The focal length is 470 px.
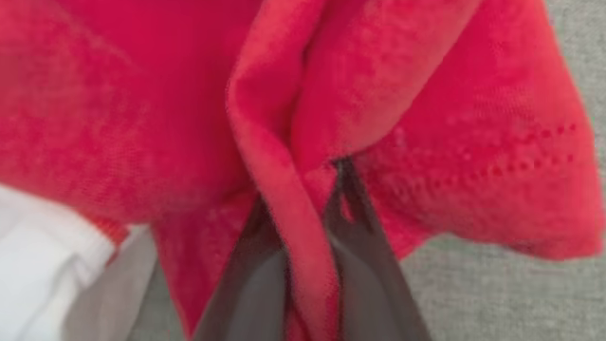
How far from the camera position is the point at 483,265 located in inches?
4.08

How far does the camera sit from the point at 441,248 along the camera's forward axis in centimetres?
10.4

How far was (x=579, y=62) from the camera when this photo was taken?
0.115 m

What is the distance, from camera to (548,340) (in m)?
0.101

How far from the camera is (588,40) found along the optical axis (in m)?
0.117

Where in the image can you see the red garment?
(64, 51)

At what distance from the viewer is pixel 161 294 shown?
10.2cm

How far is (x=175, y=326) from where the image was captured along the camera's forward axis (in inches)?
3.96

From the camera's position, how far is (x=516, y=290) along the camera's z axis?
10.3 centimetres
